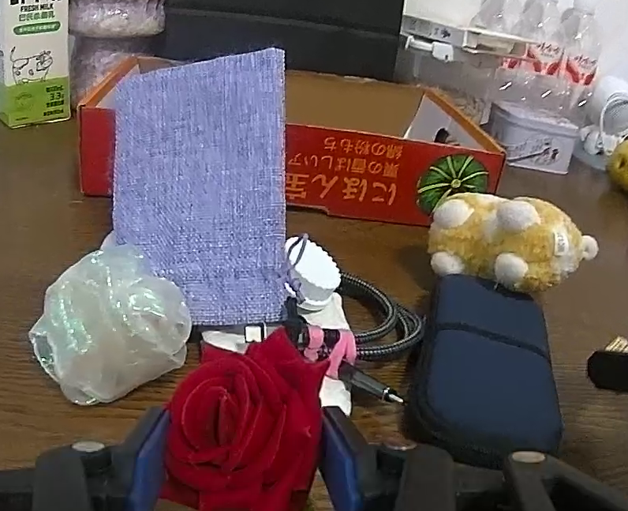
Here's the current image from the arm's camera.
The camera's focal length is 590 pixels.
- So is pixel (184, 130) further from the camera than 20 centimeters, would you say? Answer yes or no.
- yes
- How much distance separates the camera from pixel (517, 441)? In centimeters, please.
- about 23 centimeters
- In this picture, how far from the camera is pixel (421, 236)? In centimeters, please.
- about 45 centimeters
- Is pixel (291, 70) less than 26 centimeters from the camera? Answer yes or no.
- no
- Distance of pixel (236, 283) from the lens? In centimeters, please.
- about 27 centimeters
